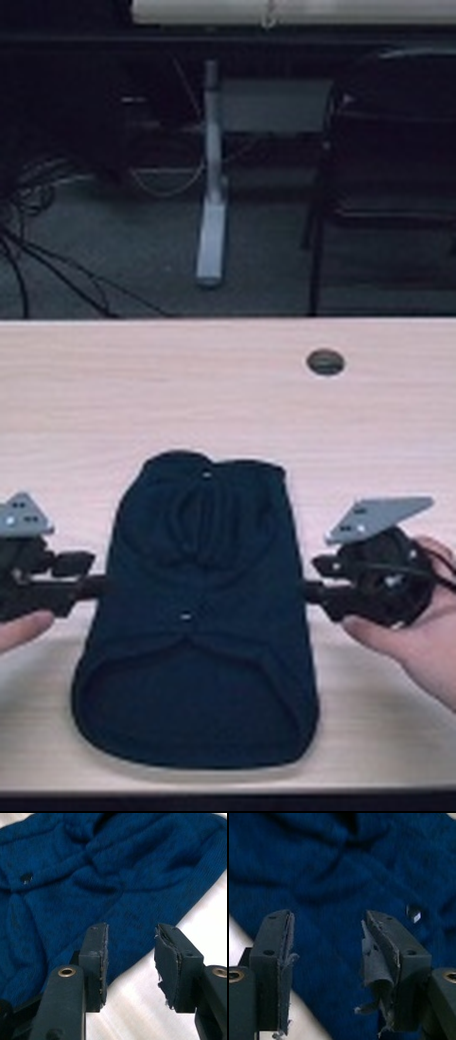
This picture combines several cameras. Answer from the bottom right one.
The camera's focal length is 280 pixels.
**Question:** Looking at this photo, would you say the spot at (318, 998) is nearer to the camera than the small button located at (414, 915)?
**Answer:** yes

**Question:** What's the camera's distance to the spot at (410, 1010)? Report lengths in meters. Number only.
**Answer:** 0.084

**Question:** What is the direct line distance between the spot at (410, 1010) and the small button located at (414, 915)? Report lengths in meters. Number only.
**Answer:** 0.111

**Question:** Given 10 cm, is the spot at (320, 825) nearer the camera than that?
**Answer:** no

